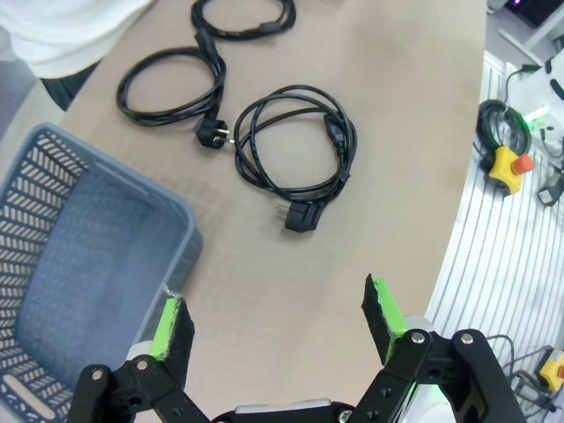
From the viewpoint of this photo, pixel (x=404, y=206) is 414 mm away.
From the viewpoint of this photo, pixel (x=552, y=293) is 567 mm away.
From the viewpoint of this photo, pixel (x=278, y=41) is 447 mm away.
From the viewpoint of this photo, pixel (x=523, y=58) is 1199 mm away.
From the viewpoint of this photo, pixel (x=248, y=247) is 385 mm away.
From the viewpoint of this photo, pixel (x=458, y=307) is 540 mm away.
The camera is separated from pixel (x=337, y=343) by 373 mm.
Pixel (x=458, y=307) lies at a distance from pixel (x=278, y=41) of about 574 mm.
